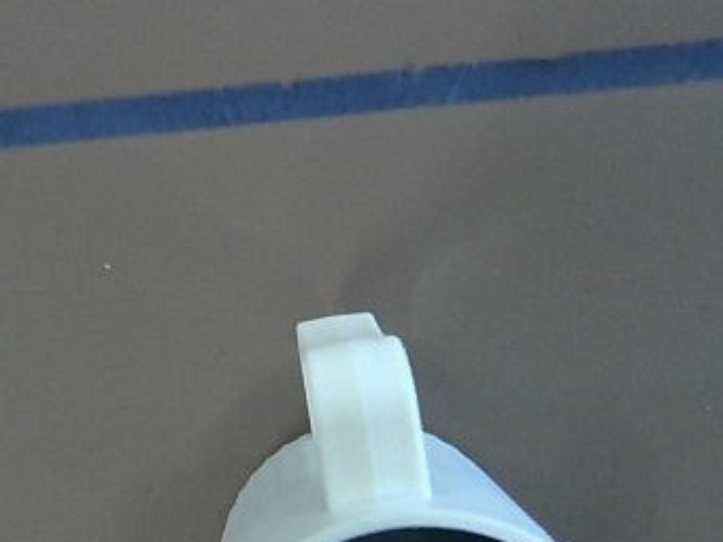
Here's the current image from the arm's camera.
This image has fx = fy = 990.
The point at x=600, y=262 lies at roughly 26.3 cm from the camera.
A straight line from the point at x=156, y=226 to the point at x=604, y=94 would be 12.0 cm long.
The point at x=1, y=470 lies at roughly 25.2 cm from the camera.
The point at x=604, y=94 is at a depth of 26.1 cm.
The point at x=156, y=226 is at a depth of 25.3 cm.
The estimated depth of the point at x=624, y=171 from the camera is 26.3 cm.
